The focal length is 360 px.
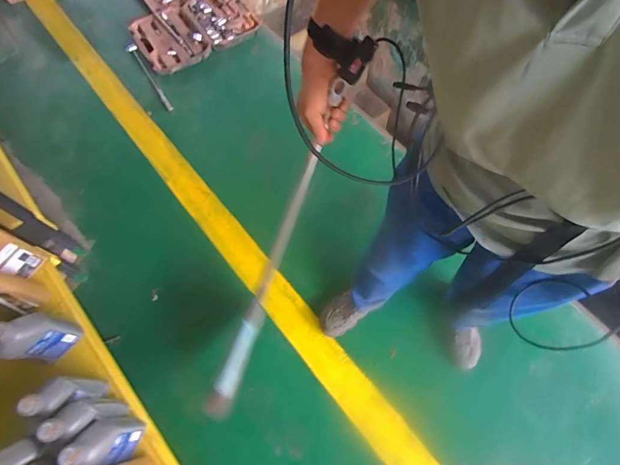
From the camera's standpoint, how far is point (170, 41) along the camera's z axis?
1.78 metres

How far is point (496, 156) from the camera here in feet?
1.00

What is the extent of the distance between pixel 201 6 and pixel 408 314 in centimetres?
181.4

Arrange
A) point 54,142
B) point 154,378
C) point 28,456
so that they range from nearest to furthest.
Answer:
point 28,456
point 154,378
point 54,142

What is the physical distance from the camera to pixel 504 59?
22.3cm

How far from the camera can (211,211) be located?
4.795 ft

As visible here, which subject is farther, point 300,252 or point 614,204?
point 300,252

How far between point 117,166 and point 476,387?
1.68 metres

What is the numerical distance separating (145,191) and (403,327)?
1.22 metres

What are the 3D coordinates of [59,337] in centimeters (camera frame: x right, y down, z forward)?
(-61.5, 26.2, 94.7)

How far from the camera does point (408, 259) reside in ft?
2.56

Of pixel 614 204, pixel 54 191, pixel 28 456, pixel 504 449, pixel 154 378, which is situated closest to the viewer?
pixel 614 204

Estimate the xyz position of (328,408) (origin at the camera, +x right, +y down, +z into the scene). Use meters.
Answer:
(0.066, 0.571, 1.164)

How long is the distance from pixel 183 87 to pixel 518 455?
1.94 meters

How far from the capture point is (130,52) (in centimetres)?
181.9

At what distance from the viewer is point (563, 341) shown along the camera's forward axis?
117.4 centimetres

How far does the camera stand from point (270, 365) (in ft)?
4.17

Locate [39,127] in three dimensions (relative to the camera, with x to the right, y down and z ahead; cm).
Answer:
(-114.1, -44.7, 163.2)

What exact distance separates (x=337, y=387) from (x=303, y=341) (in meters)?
0.18

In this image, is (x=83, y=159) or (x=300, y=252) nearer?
(x=300, y=252)

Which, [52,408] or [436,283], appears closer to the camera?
[52,408]

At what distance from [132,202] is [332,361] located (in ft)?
3.47

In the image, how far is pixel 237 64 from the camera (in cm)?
181.1
